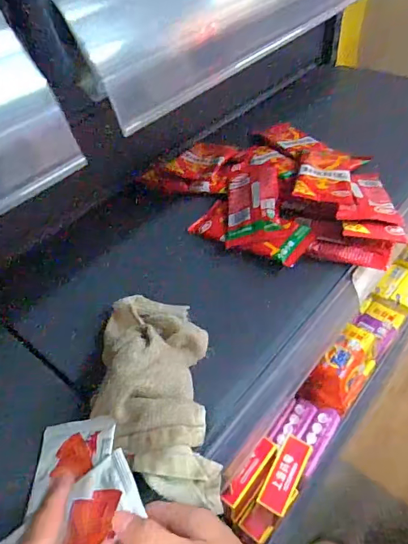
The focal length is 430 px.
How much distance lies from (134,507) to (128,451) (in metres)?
0.052

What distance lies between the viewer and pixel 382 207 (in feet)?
1.720

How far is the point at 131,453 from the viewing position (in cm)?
35.7

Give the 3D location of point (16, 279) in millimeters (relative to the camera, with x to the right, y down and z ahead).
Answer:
(-221, 8, 504)

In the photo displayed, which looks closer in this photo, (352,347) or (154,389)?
(154,389)

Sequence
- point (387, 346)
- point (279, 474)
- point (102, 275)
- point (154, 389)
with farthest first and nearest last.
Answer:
point (387, 346) → point (102, 275) → point (279, 474) → point (154, 389)

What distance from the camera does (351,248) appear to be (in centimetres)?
51.3

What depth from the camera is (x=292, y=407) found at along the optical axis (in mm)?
682

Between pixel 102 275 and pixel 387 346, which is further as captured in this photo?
pixel 387 346

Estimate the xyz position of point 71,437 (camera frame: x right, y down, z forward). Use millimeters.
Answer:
(-120, 150, 386)

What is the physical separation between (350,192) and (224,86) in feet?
1.307

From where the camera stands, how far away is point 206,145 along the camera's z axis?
710 mm

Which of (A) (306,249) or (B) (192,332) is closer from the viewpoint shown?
(B) (192,332)

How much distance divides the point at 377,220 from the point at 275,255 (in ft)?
0.418

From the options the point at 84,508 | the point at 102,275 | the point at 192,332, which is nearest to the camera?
the point at 84,508

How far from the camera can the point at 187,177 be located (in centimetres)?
64.0

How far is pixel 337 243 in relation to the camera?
520 millimetres

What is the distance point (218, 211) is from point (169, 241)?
3.38 inches

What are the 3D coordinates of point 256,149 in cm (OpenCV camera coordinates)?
(8.7, -20.2, 70.2)

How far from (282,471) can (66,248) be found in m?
0.382

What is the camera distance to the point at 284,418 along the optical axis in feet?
2.200

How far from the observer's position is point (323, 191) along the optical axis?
1.816 feet

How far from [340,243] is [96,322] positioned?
316mm
